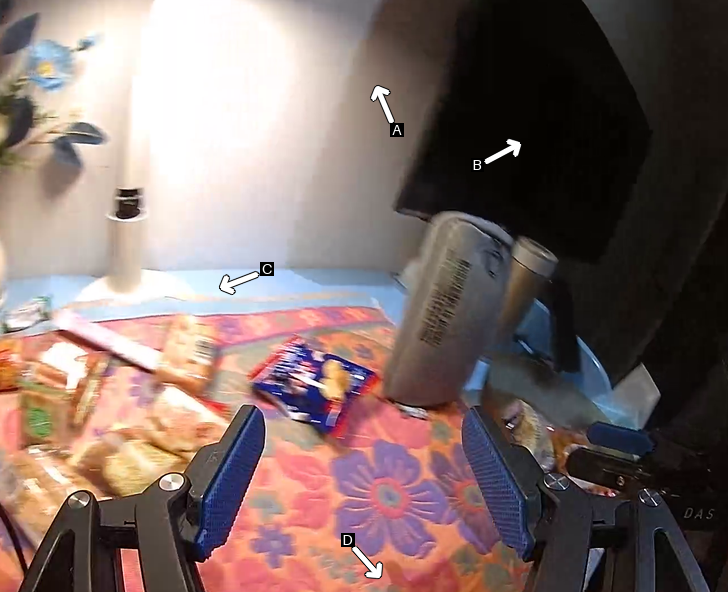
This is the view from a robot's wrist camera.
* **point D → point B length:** 61.8 cm
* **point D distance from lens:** 19.9 cm
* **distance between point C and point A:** 36.9 cm
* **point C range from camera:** 46.2 cm
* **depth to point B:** 51.2 cm
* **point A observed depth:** 45.3 cm
